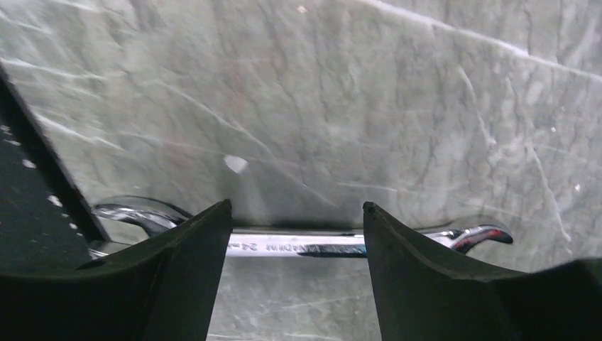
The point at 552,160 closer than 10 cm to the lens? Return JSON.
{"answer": false}
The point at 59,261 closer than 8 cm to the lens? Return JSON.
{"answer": false}
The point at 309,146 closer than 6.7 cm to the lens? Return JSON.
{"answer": false}
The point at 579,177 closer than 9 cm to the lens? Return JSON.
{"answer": false}
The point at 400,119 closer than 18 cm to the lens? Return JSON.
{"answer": true}
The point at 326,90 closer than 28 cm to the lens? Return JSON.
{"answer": true}
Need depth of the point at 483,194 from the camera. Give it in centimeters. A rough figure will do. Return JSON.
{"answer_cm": 16}
